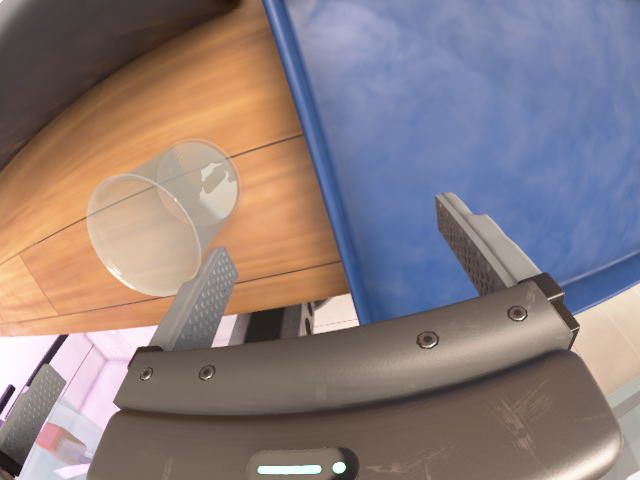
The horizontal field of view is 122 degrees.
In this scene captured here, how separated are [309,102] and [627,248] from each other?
0.481 metres

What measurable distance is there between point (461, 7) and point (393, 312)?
0.310 m

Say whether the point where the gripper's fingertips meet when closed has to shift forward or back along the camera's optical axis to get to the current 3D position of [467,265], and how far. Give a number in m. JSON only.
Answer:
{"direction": "back", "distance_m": 0.043}

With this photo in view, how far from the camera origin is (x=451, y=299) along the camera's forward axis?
1.033 feet

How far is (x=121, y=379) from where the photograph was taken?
4.981 ft

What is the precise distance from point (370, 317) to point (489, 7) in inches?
12.98

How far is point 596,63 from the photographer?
172 millimetres

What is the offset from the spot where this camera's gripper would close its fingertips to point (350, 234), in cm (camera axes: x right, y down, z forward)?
(2.3, -0.4, 12.1)

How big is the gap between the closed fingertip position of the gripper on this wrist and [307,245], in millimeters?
141

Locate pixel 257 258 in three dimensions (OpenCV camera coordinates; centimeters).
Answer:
(-6.4, 1.9, 30.1)

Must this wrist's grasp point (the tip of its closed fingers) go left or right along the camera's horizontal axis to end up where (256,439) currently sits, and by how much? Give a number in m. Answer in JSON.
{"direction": "left", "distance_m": 0.017}

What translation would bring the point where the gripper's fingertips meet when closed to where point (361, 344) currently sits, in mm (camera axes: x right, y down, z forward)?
(3, 23, -92)

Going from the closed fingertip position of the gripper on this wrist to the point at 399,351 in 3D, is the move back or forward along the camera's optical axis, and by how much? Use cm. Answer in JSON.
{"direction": "back", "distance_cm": 9.7}

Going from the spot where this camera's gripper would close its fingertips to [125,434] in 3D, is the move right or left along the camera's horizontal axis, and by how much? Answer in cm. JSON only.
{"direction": "left", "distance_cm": 5.0}

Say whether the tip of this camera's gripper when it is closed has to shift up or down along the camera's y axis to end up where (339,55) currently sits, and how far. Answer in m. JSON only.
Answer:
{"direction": "up", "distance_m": 0.139}

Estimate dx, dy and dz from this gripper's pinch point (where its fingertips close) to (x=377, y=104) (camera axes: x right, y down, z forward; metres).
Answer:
(0.040, -0.105, 0.065)

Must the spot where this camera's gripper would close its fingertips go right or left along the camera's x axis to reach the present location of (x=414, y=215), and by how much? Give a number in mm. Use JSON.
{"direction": "right", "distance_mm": 81}

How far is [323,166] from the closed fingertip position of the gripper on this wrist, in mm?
62

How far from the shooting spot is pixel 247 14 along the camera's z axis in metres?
0.188

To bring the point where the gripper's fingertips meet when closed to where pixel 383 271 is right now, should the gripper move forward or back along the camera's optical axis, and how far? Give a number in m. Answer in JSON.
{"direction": "forward", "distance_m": 0.144}
